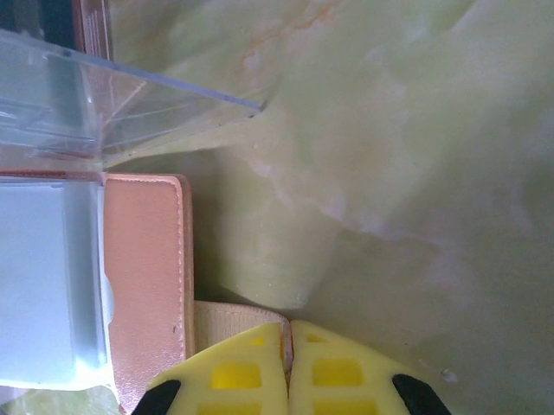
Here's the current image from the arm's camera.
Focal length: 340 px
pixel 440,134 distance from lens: 0.07 m
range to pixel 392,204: 0.08 m
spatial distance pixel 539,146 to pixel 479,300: 0.03 m
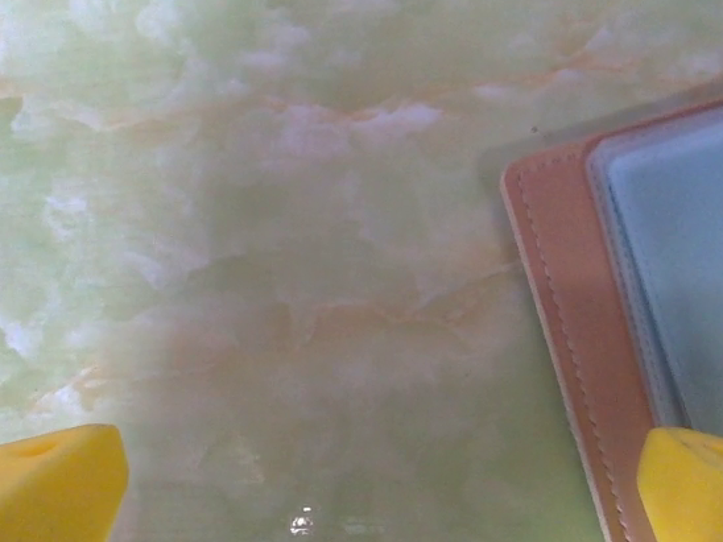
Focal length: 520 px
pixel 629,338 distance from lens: 0.10 m
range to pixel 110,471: 0.09 m
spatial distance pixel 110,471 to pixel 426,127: 0.09 m
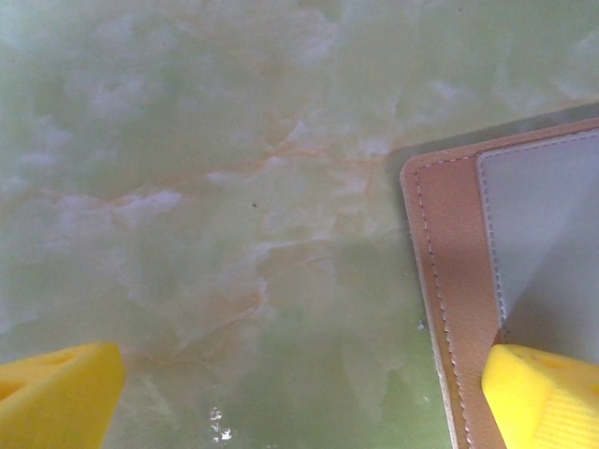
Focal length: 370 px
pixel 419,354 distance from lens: 0.10 m
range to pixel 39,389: 0.07 m
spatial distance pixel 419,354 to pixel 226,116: 0.08 m
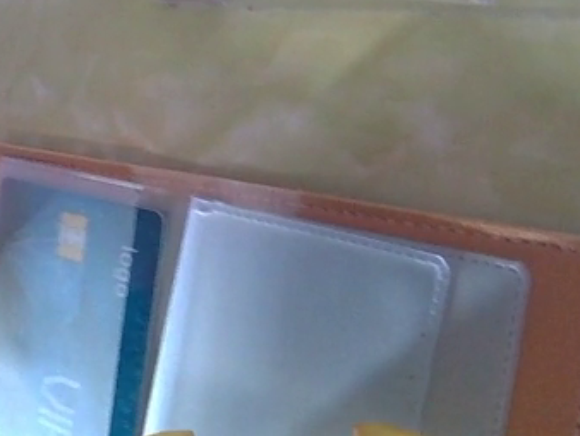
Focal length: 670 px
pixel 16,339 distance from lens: 0.17 m
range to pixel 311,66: 0.14 m
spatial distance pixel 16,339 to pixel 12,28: 0.08 m
